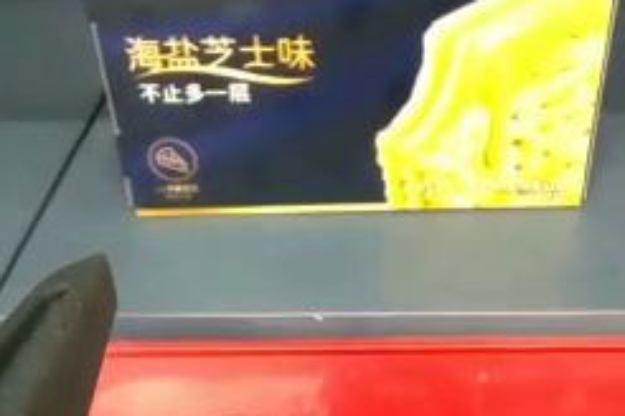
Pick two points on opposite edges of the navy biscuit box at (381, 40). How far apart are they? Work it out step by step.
Real size ≈ 16.8 cm
Endpoints: (97, 46), (608, 36)
Size in pixels = sqrt((608 - 97)^2 + (46 - 36)^2) = 511 px
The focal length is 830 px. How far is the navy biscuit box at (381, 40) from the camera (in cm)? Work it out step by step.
Depth = focal length * real size / size in pixels = 830 * 16.8 / 511 = 27.3 cm
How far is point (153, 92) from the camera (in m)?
0.280
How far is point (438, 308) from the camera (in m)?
0.258
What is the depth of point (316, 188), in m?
0.298
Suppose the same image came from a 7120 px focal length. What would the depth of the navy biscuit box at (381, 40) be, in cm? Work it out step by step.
Depth = focal length * real size / size in pixels = 7120 * 16.8 / 511 = 234.1 cm
